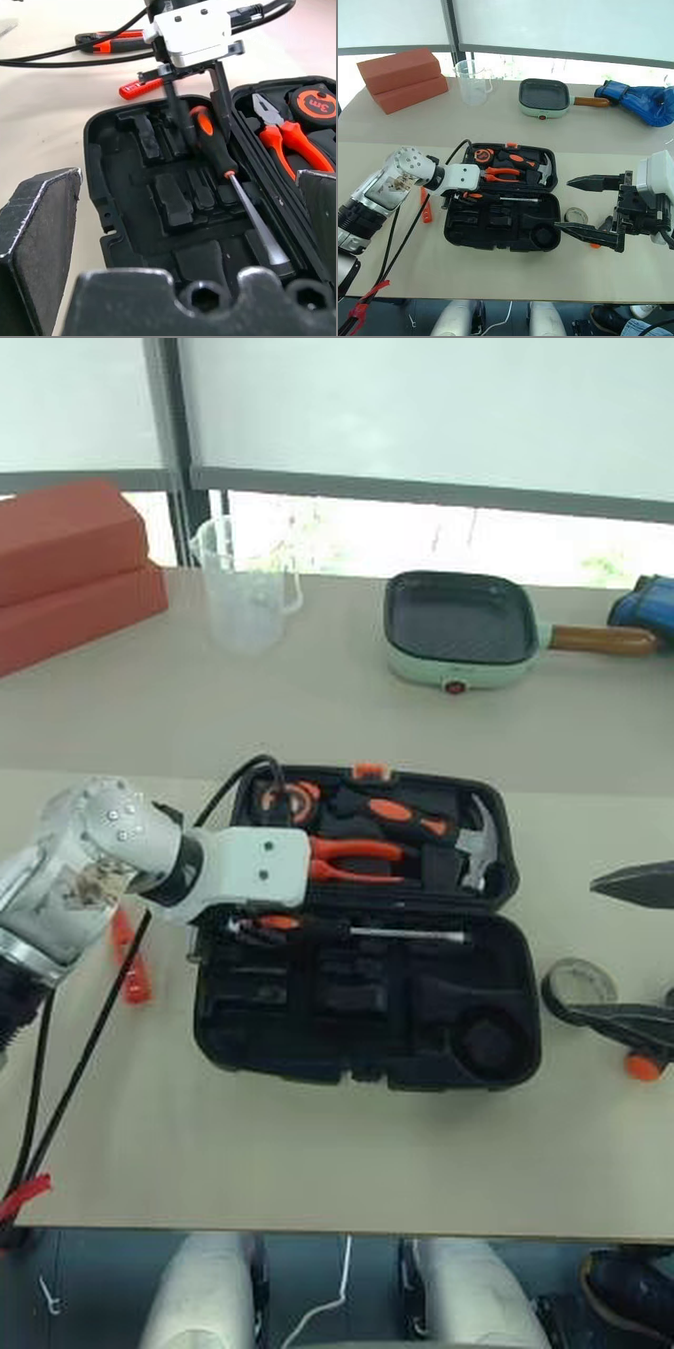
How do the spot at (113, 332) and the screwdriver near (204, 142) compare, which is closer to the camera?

The spot at (113, 332)

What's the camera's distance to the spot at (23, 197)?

7.1 cm

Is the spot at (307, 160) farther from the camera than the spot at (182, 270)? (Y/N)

Y

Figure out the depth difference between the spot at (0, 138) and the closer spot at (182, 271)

10.9 cm

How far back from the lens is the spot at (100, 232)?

28.7 cm

